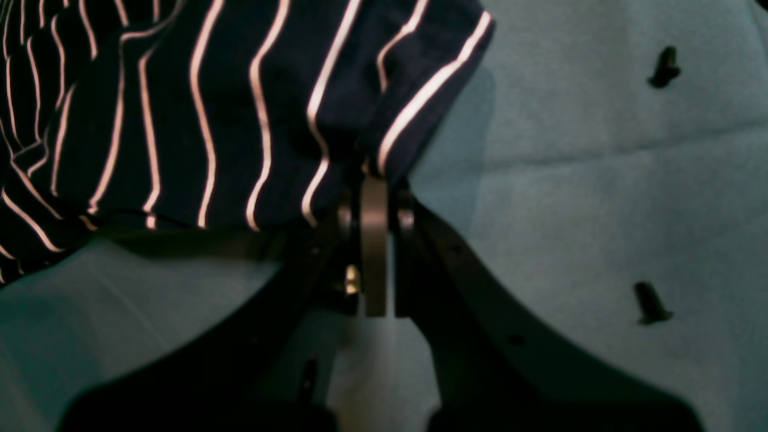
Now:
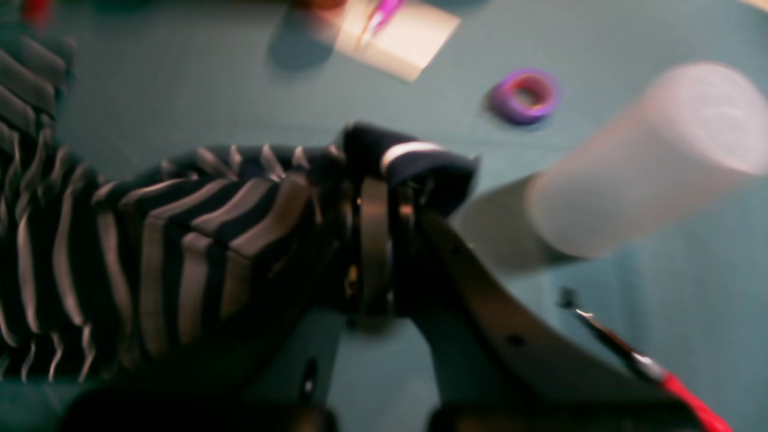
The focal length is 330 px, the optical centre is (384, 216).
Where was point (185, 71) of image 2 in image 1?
out of view
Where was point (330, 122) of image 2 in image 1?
out of view
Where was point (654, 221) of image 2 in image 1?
out of view
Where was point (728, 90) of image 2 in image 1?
out of view
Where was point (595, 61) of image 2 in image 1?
out of view
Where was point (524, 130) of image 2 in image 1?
out of view
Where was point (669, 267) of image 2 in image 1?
out of view
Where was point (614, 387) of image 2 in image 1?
on the gripper
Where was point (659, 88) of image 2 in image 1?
out of view
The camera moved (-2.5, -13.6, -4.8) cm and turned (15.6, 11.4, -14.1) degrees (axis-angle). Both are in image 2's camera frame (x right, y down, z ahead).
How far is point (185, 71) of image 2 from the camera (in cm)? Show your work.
Match in image 1: out of view, so can't triangulate
Estimated depth ~ 31.4 cm
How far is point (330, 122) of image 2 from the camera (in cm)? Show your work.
Match in image 1: out of view, so can't triangulate
Estimated depth ~ 29.7 cm
